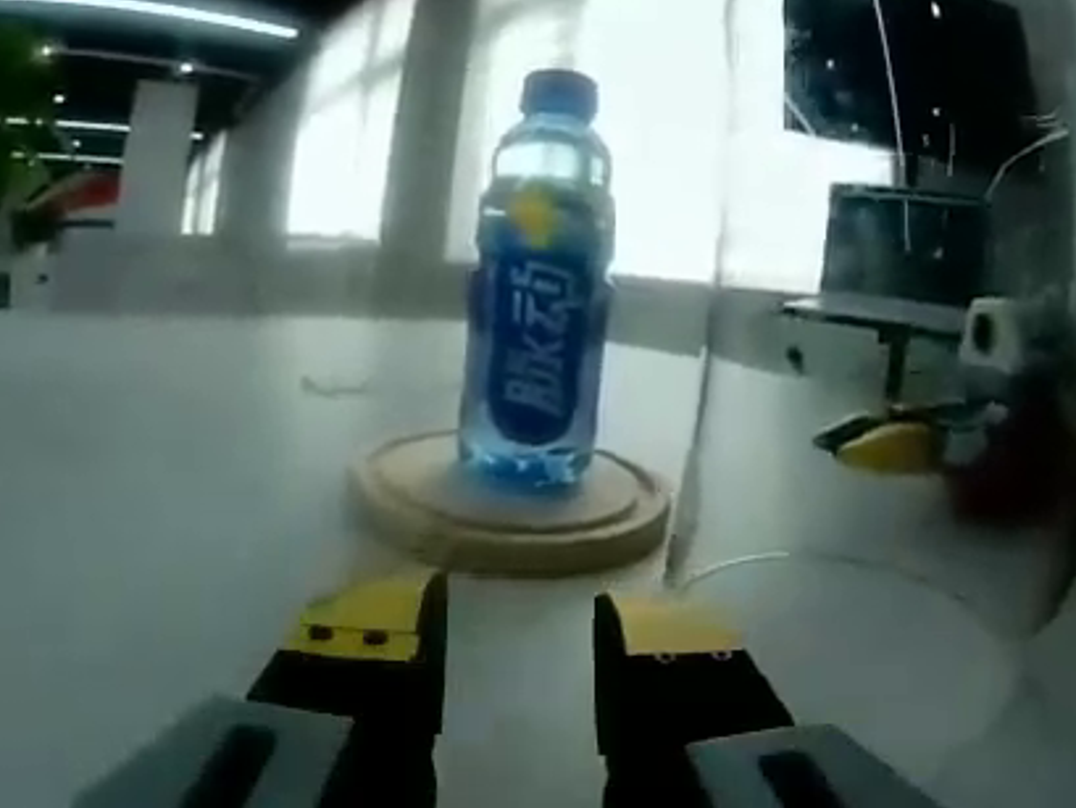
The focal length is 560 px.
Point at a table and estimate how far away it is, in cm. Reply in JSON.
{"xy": [82, 525], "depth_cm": 18.1}
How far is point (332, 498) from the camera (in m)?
0.277
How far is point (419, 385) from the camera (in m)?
0.623
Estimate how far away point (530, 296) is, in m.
0.253
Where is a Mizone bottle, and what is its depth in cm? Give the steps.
Pixel: (538, 280)
Endpoints: (471, 274), (612, 286)
Span in the image = sqrt((612 - 471)^2 + (286 - 274)^2) = 142 px
Actual span ≈ 6.9 cm
Distance = focal length * actual span / span in the image = 560 * 6.9 / 142 = 27.2 cm
